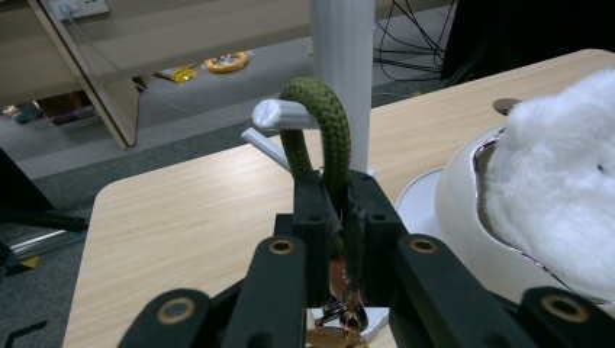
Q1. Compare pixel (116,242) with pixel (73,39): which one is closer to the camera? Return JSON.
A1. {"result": "pixel (116,242)"}

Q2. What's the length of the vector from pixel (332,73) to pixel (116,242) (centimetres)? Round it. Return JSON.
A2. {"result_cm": 32}

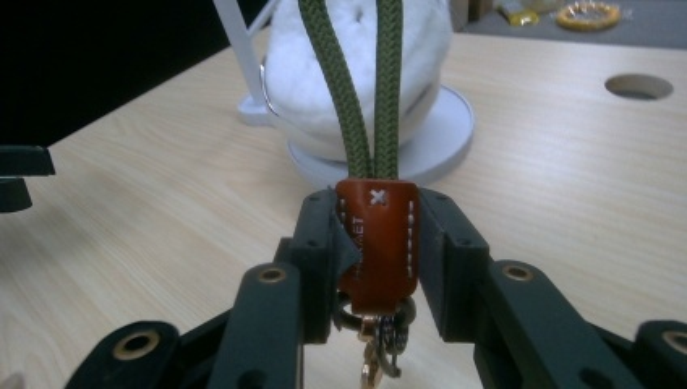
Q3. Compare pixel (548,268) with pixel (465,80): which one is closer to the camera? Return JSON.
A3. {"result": "pixel (548,268)"}

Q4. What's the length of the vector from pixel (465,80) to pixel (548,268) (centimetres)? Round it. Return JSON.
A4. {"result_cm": 24}

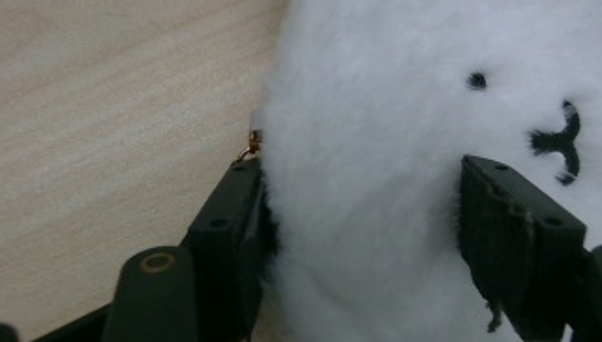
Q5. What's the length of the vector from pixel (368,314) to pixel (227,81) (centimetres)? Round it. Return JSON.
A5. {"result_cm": 7}

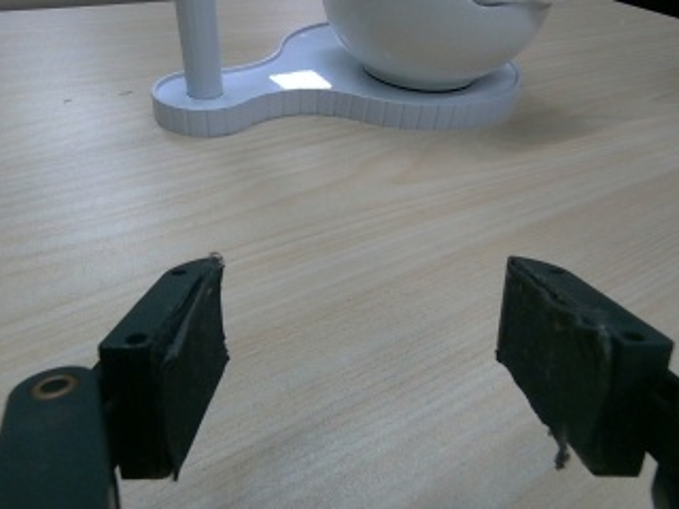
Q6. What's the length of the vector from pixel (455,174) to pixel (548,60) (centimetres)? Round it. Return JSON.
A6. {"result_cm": 26}

